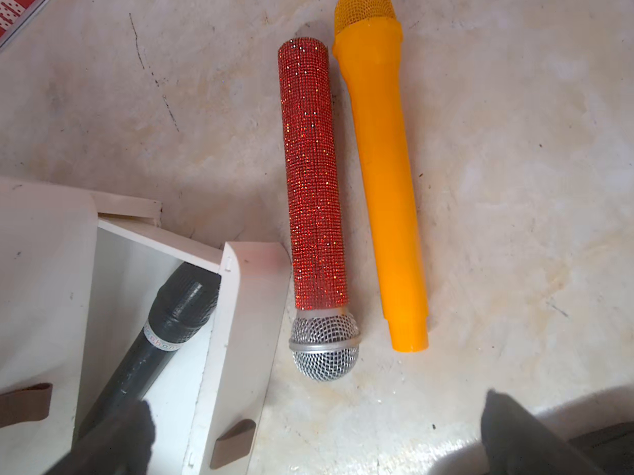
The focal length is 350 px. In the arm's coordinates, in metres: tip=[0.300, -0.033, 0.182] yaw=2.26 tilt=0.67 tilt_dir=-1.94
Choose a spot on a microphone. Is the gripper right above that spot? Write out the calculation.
Microphone: pixel (164, 345)
Going straight down, the gripper lands at: (396, 337)
Error right in the image ≈ -0.186 m
Error up in the image ≈ -0.017 m
Image right, in the arm's axes = (cos(yaw), sin(yaw)) = (cos(2.26), sin(2.26)) = (-0.636, 0.772)
Image up, in the arm's axes = (-sin(yaw), cos(yaw)) = (-0.772, -0.636)
Move = error right * image right + error up * image up = -0.186 * (-0.636, 0.772) + (-0.017) * (-0.772, -0.636) = (0.131, -0.133) m
Goal = tip + move = (0.300, -0.033) + (0.131, -0.133) = (0.431, -0.166) m
Distance to move = sqrt(0.131^2 + (-0.133)^2) = 0.187 m
Lined up (within 0.02 m)? 0.187 >= 0.02, so no
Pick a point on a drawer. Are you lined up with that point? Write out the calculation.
Drawer: pixel (244, 302)
Going straight down, the gripper lands at: (396, 337)
Error right in the image ≈ -0.099 m
Error up in the image ≈ 0.021 m
Image right, in the arm's axes = (cos(yaw), sin(yaw)) = (cos(2.26), sin(2.26)) = (-0.636, 0.772)
Image up, in the arm's axes = (-sin(yaw), cos(yaw)) = (-0.772, -0.636)
Move = error right * image right + error up * image up = -0.099 * (-0.636, 0.772) + 0.021 * (-0.772, -0.636) = (0.047, -0.090) m
Goal = tip + move = (0.300, -0.033) + (0.047, -0.090) = (0.347, -0.123) m
Distance to move = sqrt(0.047^2 + (-0.090)^2) = 0.102 m
Lined up (within 0.02 m)? 0.102 >= 0.02, so no
